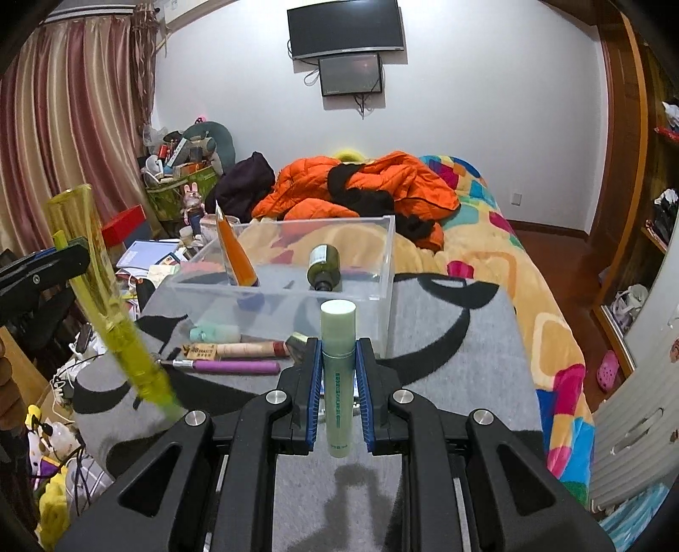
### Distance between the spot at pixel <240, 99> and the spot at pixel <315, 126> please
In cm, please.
63.2

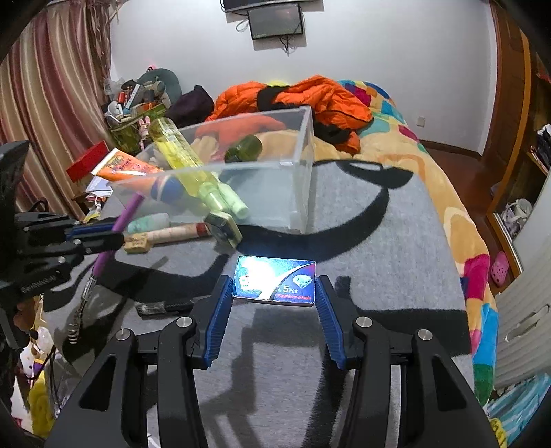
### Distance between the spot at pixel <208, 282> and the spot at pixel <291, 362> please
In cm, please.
10.1

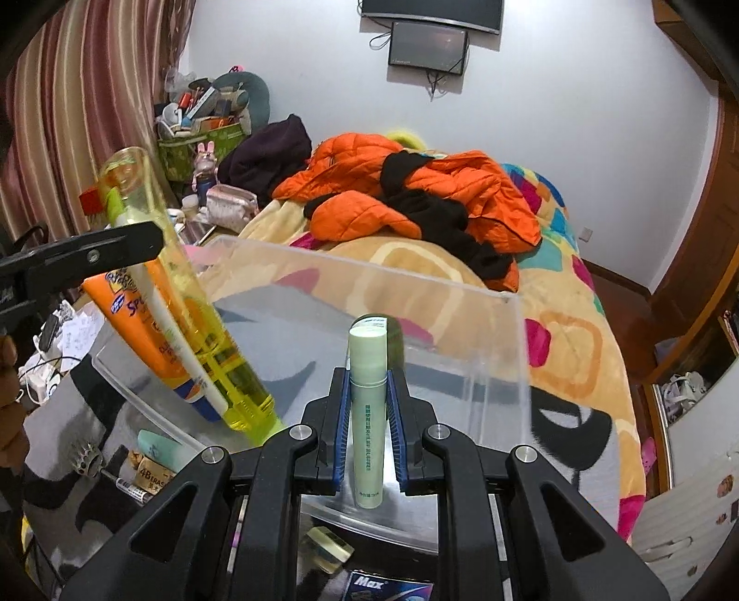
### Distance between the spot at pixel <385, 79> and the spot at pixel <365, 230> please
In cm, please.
136.2

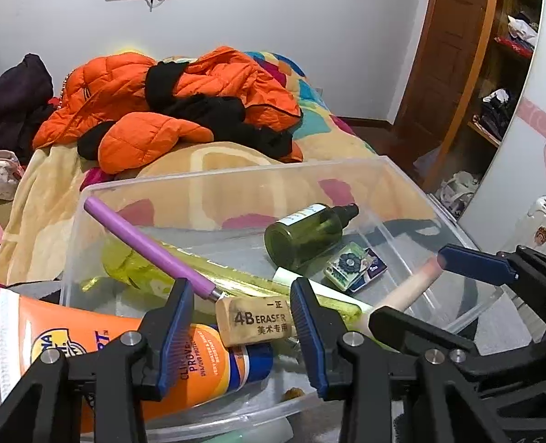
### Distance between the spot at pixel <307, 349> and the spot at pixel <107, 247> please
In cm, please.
14.9

